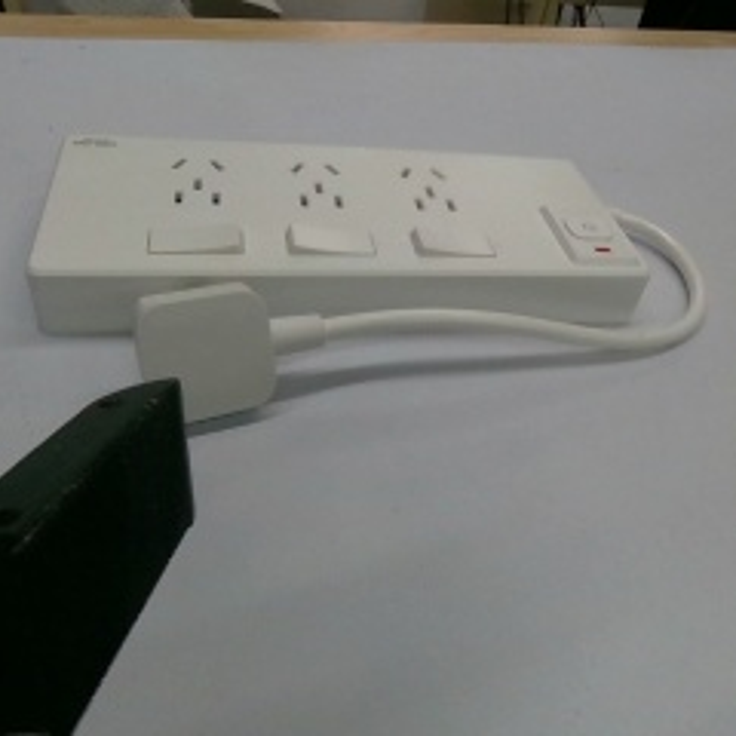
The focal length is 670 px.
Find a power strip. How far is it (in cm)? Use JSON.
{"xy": [345, 228], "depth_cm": 23.7}
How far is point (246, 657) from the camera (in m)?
0.152
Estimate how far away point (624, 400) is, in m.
0.234
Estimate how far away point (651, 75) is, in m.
0.485
